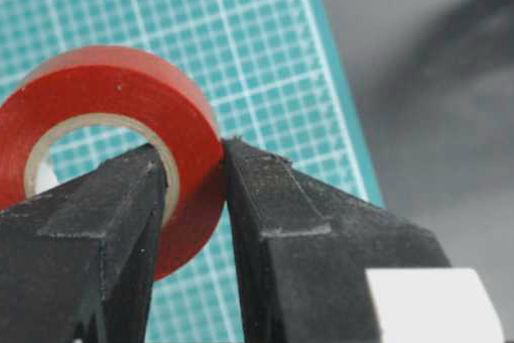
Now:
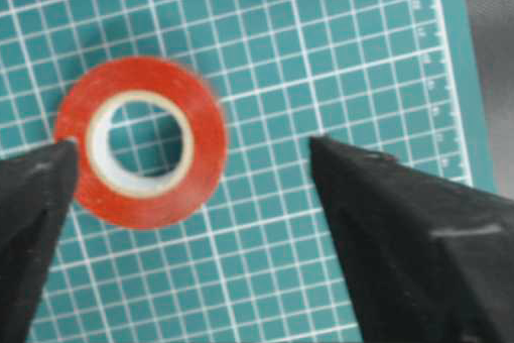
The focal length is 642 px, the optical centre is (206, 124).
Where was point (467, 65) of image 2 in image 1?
[340, 80]
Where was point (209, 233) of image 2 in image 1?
hidden
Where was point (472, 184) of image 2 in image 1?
[352, 155]
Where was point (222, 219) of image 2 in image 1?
hidden
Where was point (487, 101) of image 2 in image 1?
[356, 103]
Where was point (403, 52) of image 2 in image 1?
[300, 74]
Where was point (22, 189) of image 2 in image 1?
on the gripper
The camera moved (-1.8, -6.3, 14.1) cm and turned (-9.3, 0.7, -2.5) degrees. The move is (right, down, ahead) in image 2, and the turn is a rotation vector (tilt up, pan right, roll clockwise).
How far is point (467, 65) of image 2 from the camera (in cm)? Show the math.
Match in image 1: (340, 80)
Lens distortion: small
Corrected for the turn = (340, 80) rotated by (9.3, -0.7, 2.5) degrees = (339, -21)
Shift in x = 339 - 467 = -128 px
Pixels from centre = 339 - 206 = 133 px
Depth = (focal length × move right - pixels from centre × move ahead) / shift = (642 × (-1.8) - 133 × 14.1) / (-128) = (-1155.6 - 1875.3) / (-128) = -3030.9 / (-128) = 23.7 cm
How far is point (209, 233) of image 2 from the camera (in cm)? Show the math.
Match in image 1: hidden, so can't triangulate
Depth by eye ≈ 25.1 cm
